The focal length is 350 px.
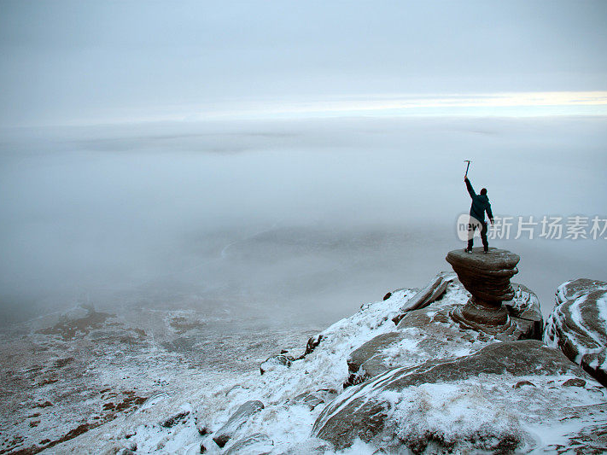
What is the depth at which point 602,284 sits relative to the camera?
15960 mm

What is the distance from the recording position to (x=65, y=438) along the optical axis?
75.7 ft

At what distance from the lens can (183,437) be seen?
1468cm

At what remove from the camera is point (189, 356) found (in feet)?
125

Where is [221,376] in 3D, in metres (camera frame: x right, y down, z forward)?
(-6.65, 12.09, 28.34)

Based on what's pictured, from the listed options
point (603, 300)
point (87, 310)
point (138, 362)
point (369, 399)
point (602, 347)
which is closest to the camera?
point (369, 399)

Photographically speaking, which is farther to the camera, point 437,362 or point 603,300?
point 603,300

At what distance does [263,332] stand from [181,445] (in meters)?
31.5

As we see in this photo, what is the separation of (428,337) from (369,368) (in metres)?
3.41

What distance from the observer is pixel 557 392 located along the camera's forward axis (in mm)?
9001

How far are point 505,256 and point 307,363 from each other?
10532 mm

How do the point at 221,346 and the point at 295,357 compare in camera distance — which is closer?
the point at 295,357

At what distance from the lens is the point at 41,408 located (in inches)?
1104

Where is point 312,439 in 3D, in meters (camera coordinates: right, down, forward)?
(0.23, 5.22, 8.57)

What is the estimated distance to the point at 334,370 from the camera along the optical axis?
1545cm

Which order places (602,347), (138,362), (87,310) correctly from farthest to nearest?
(87,310), (138,362), (602,347)

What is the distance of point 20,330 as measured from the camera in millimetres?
50265

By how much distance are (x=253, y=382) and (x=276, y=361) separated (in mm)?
2139

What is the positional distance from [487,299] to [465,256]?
85.1 inches

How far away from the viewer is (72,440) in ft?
64.0

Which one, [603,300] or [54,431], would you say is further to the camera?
[54,431]

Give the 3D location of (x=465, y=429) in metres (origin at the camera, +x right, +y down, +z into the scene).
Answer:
(3.34, 4.17, 7.16)

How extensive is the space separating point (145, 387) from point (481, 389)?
28794 mm
